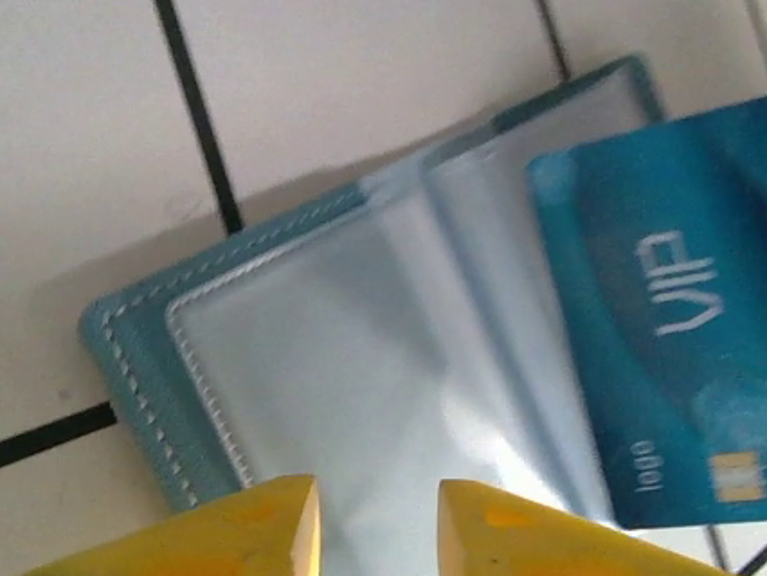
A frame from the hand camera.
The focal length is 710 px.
What move in the plane at right angles to the fingers makes the tool tip face the blue credit card near [690, 231] head-on? Use millimetres.
right by 61, then up by 15
How far forward of the tool tip is the blue credit card near [690, 231], along the tool axis? Use millimetres.
56
